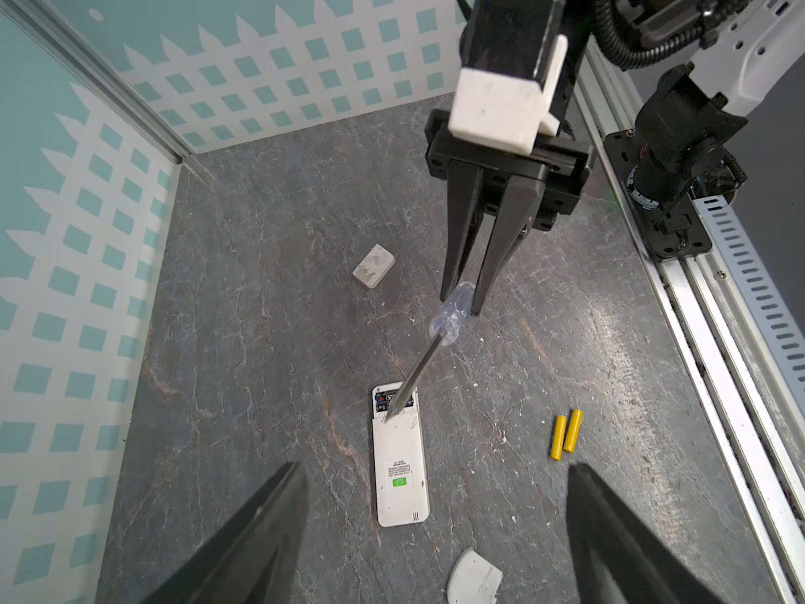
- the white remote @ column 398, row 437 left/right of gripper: Left
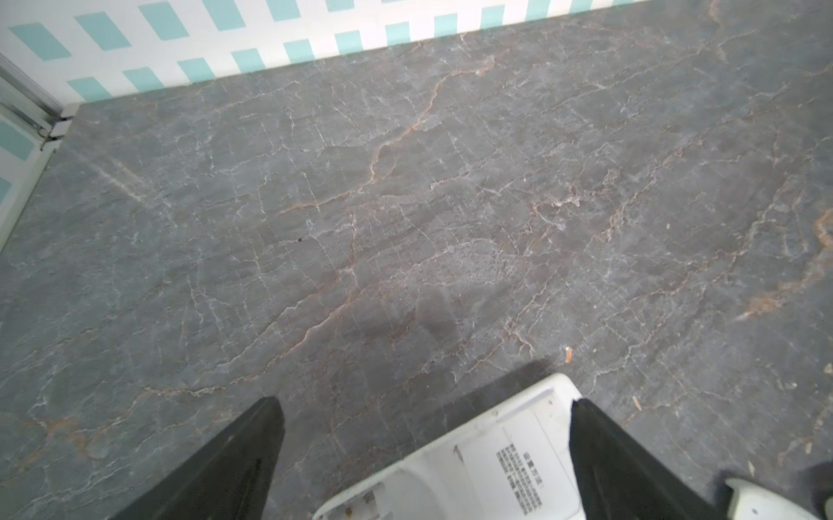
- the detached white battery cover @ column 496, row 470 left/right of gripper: Right
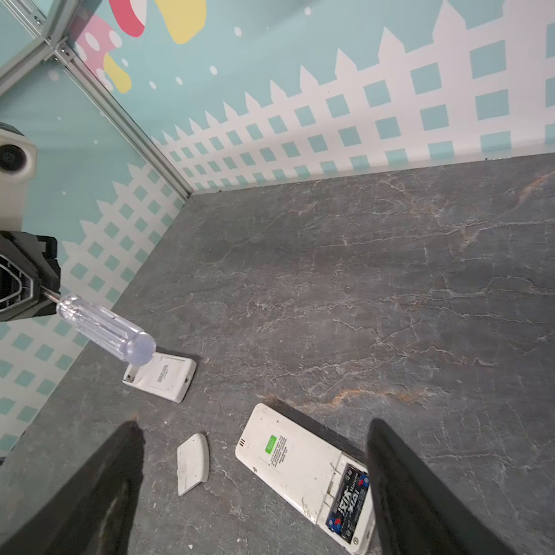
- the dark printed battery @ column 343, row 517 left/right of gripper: Right
